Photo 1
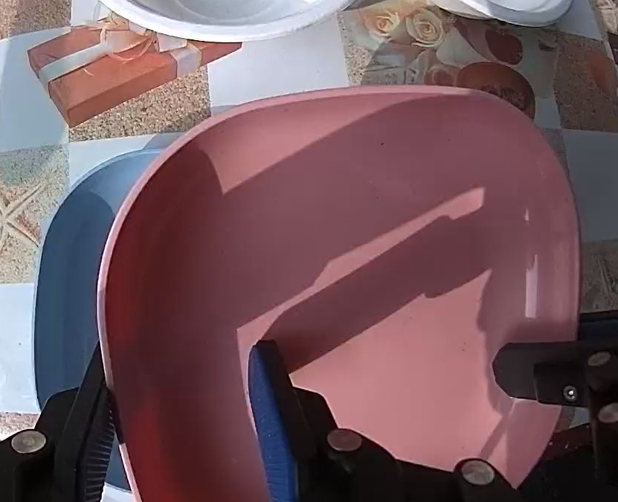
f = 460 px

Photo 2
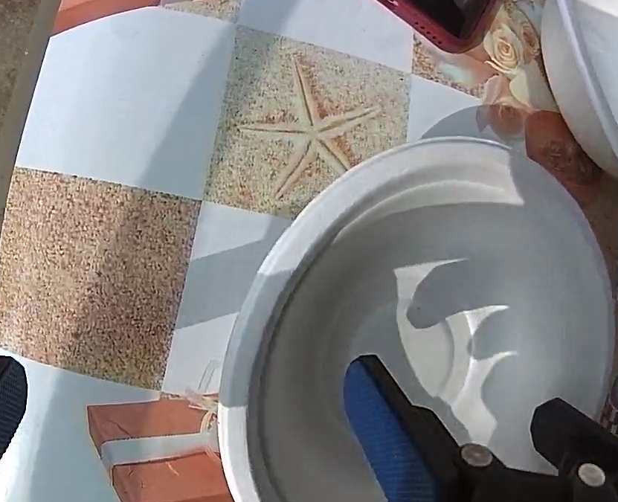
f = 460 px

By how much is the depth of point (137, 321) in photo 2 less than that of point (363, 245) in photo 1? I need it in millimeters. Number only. 24
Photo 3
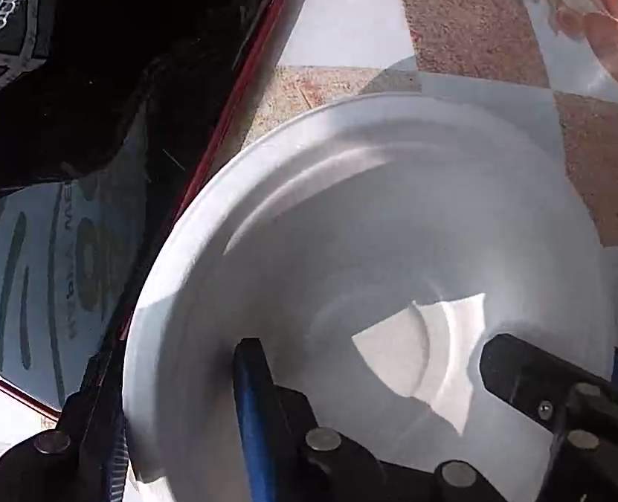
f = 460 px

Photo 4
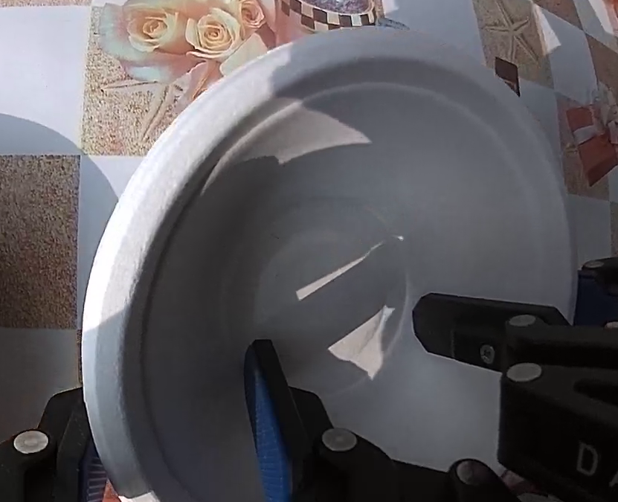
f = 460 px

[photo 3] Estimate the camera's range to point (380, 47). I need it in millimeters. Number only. 128
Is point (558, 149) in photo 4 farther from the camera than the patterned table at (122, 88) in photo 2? yep
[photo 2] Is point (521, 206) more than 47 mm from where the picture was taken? yep
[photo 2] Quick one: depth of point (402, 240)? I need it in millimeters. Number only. 125
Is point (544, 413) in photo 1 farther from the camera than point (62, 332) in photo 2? yep
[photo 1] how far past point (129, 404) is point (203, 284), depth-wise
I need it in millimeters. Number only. 24
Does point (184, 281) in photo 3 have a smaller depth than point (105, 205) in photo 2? yep
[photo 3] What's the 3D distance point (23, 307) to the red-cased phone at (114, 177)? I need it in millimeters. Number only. 41
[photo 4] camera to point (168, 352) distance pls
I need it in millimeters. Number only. 99
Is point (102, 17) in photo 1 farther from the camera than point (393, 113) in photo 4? yep
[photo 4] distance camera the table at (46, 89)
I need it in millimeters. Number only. 107
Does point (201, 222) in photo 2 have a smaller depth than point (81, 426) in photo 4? nope
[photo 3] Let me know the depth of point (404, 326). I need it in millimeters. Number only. 122
